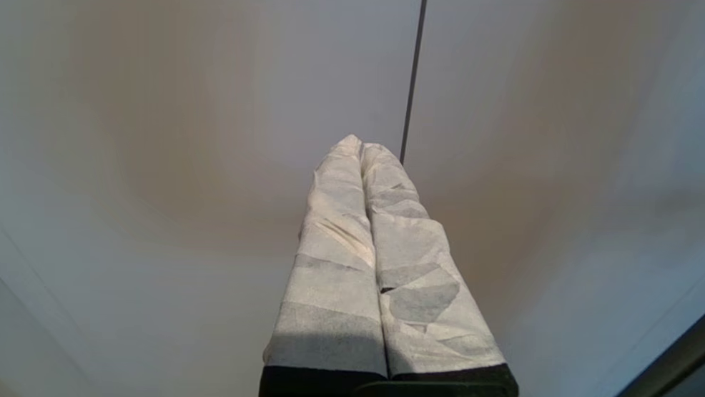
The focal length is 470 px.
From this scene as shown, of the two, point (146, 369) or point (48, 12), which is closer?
point (48, 12)

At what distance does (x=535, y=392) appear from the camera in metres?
0.861

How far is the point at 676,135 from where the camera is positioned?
0.454 meters

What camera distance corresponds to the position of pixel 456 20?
13.84 inches

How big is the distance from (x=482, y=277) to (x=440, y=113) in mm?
262

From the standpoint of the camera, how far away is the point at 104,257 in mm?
492

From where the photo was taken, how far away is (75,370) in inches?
25.06

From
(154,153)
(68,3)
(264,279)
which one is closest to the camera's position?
(68,3)

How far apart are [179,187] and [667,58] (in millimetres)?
436

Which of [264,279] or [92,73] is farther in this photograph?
[264,279]

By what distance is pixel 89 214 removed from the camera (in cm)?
44.7

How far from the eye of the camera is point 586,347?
2.452 feet

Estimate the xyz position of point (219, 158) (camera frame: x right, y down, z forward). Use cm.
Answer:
(-12.2, -3.6, 41.6)

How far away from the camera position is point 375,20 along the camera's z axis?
1.126 ft

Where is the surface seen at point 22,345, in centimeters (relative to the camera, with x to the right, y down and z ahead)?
(-39.7, 17.7, 53.5)

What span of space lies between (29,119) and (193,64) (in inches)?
5.95

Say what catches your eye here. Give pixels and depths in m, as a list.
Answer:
- cabinet doors [147,134]: 0.388 m

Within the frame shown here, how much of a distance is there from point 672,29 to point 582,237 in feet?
0.806
